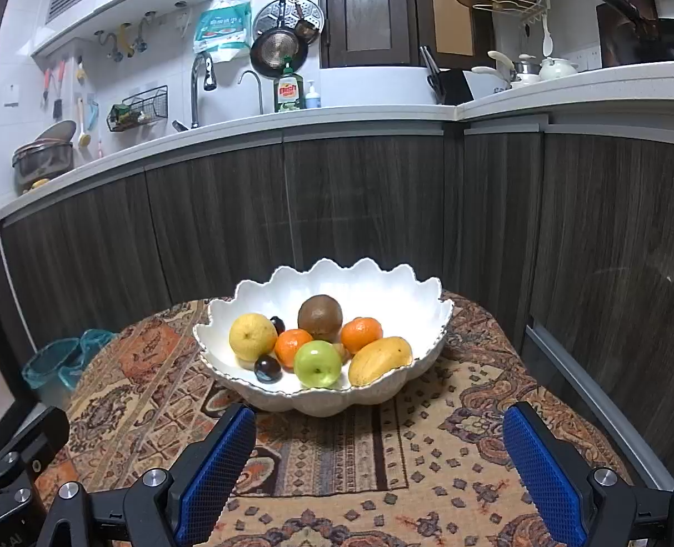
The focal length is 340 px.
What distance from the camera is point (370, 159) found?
811mm

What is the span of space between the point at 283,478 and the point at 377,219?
2.332 feet

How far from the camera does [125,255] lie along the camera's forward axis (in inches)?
35.17

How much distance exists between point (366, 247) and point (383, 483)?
706 mm

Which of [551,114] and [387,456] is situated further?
[551,114]

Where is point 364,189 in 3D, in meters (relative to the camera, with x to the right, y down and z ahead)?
(0.066, -0.210, 0.837)

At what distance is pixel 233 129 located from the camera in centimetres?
76.6

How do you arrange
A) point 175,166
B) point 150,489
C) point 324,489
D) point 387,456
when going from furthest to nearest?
point 175,166 → point 387,456 → point 324,489 → point 150,489

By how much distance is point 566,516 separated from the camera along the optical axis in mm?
50

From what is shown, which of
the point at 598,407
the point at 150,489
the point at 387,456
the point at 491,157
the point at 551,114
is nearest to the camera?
the point at 150,489

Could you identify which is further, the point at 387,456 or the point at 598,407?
the point at 598,407

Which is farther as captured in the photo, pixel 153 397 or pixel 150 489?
pixel 153 397

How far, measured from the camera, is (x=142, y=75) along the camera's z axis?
118.3 centimetres

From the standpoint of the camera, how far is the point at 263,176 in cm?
82.7

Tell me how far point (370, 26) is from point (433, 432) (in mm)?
1515

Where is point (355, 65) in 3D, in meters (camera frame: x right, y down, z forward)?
(0.051, -0.859, 1.223)

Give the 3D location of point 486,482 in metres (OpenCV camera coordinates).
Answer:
(0.108, 0.155, 0.202)

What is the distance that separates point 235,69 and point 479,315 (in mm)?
1323

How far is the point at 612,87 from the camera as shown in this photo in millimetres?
233

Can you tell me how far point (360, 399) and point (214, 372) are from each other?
133mm

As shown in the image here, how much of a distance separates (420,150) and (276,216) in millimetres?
397

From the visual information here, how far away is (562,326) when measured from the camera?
0.42 meters

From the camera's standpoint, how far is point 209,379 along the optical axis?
1.204ft
